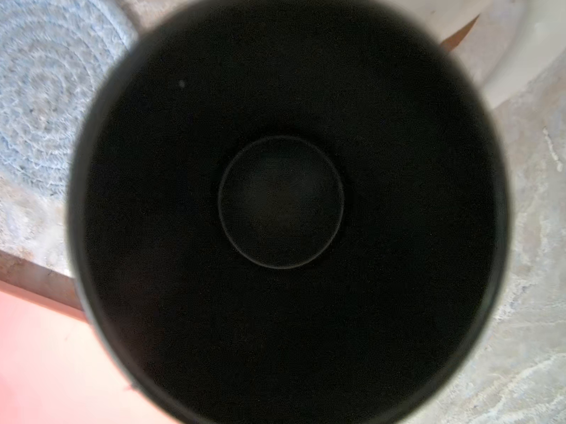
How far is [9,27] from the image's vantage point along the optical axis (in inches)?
4.93

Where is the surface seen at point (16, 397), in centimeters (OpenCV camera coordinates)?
(-18.5, 12.0, 15.2)

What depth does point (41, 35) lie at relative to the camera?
126 mm

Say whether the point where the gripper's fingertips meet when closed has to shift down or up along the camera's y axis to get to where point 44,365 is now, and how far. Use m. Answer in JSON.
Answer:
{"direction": "down", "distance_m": 0.040}

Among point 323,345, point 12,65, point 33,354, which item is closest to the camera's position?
point 323,345

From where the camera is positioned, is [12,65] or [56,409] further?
[56,409]

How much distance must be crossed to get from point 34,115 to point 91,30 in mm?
52

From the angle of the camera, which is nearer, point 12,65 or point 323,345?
point 323,345

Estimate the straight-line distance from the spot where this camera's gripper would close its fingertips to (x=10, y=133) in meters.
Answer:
0.18

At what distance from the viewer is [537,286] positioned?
157 mm

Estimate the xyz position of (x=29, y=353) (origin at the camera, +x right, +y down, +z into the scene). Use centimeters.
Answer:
(-16.9, 8.8, 14.8)

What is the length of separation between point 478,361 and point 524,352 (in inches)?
1.24

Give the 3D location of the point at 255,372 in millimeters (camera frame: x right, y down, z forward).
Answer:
(-7, 40, 60)

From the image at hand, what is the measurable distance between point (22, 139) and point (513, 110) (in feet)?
0.91

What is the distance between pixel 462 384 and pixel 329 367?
0.569 ft

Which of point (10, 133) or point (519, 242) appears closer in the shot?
point (10, 133)

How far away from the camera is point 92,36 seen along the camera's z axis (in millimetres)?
127

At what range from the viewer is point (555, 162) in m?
0.15

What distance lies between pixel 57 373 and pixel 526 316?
12.53 inches

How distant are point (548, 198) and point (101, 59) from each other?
26.7cm

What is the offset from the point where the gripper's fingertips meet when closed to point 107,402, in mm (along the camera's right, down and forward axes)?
(-119, 67, 63)

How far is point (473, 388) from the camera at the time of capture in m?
0.17

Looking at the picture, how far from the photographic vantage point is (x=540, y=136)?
14.6 cm

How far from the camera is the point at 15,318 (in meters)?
0.14

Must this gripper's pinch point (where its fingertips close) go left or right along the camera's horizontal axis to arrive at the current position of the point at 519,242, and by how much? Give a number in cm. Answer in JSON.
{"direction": "right", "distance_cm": 15.3}

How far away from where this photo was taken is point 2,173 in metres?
0.13

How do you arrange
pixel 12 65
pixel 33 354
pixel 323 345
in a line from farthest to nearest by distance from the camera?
pixel 33 354 → pixel 12 65 → pixel 323 345
